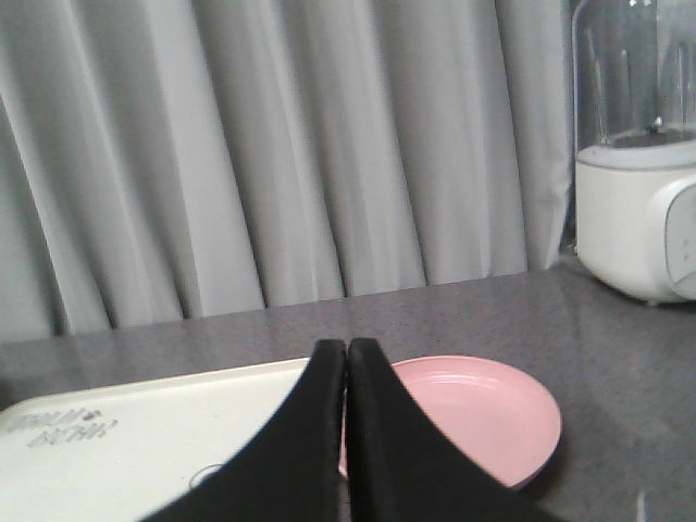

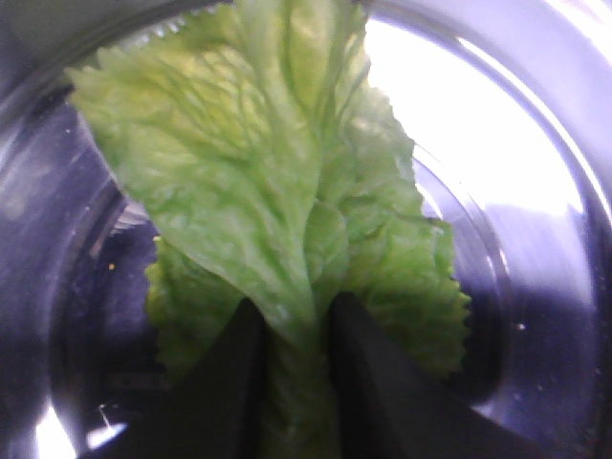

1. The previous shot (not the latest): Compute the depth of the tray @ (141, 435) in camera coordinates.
547 mm
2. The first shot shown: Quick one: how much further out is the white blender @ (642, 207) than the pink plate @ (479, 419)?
121 mm
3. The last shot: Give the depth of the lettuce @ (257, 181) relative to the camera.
101 mm
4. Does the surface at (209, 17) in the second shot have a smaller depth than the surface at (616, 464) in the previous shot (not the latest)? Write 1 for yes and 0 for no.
1
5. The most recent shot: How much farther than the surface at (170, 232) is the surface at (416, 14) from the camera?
21 mm
